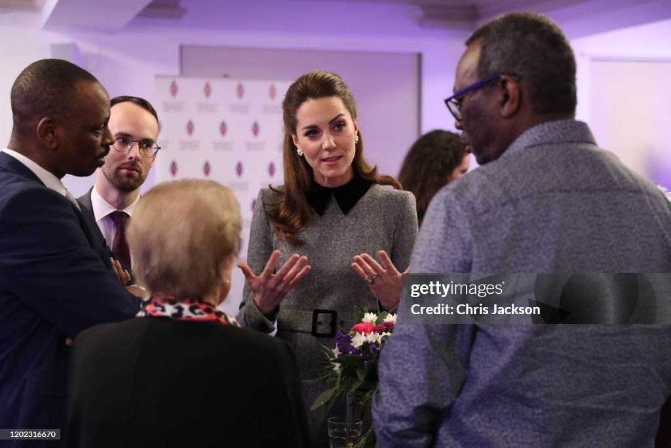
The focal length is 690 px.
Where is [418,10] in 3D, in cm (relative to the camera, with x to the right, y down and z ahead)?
(92, -237, 760)

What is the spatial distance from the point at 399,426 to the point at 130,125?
218 cm

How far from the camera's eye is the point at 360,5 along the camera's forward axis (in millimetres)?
7406

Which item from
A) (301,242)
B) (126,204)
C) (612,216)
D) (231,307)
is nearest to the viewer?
(612,216)

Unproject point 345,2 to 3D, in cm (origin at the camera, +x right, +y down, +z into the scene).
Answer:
(10, -237, 736)

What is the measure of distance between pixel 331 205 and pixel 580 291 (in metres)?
1.39

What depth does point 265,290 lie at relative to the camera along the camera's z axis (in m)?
2.22

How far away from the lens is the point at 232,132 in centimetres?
647

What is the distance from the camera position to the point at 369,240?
8.14ft

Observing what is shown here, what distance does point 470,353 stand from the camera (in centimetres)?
129

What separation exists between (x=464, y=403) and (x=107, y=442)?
0.67 m

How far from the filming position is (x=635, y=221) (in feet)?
4.12

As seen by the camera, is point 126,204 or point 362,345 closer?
point 362,345

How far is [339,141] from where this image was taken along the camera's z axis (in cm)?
246

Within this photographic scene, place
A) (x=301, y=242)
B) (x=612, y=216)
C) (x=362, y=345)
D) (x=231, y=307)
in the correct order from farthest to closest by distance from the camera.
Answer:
1. (x=231, y=307)
2. (x=301, y=242)
3. (x=362, y=345)
4. (x=612, y=216)

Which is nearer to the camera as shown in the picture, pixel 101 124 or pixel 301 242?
pixel 101 124

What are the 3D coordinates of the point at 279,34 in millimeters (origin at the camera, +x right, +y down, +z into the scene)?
(-589, -1991, 7207)

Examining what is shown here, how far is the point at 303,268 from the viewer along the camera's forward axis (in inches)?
85.0

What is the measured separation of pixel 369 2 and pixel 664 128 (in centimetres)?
369

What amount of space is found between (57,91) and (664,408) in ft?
5.90

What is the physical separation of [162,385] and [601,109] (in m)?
7.52

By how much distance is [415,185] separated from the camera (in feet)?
13.9

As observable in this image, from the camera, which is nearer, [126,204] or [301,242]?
[301,242]
